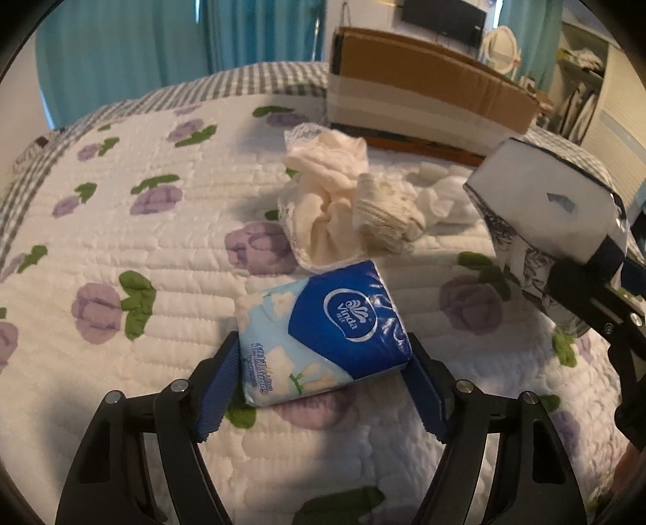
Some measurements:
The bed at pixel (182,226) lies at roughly 155 mm from the camera.
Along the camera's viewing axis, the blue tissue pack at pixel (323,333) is 98 mm out.
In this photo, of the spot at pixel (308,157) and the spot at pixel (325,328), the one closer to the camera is the spot at pixel (325,328).
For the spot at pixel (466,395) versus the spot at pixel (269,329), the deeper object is the spot at pixel (269,329).
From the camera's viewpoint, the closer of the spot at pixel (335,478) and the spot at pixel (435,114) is the spot at pixel (335,478).
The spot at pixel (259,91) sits 282 mm from the camera.
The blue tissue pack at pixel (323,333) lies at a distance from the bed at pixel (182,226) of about 127 mm.
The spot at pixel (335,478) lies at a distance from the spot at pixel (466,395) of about 76 mm.
